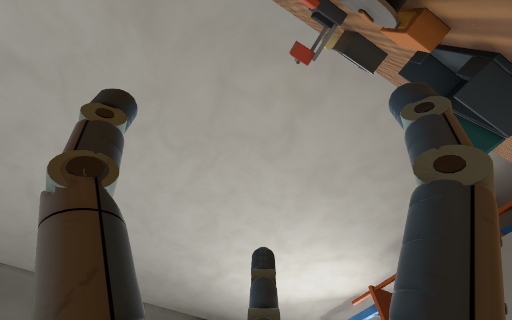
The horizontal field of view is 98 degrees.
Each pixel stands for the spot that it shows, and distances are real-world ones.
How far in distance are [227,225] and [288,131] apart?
4.406 ft

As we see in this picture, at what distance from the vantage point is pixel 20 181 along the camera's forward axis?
7.651ft

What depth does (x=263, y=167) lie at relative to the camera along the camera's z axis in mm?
2161

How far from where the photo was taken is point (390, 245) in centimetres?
271.6

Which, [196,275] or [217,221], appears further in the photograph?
[196,275]

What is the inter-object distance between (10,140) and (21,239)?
1.57 meters

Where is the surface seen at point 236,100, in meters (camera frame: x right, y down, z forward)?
(-0.158, -0.481, 1.821)

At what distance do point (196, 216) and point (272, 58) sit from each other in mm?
1822

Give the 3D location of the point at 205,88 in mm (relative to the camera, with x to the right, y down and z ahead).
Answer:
(-398, -564, 1776)

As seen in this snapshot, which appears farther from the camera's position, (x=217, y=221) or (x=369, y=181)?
(x=217, y=221)

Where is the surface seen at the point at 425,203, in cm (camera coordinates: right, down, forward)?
(4.5, 1.2, 6.0)

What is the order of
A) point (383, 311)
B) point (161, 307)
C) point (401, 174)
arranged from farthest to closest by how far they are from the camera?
point (161, 307) → point (383, 311) → point (401, 174)

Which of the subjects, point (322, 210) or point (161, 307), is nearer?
point (322, 210)

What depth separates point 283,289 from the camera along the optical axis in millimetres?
3295

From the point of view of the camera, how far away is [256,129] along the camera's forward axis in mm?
1952

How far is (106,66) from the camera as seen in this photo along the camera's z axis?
1.71m

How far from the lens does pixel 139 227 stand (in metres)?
2.66

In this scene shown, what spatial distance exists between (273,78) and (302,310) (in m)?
3.62

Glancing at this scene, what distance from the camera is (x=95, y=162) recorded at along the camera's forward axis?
7.0 centimetres

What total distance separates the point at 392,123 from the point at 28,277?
490.4 cm

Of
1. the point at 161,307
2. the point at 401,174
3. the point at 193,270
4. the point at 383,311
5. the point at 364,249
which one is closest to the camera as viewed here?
the point at 401,174

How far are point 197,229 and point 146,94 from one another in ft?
5.24

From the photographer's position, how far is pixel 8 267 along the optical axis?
312.0 cm
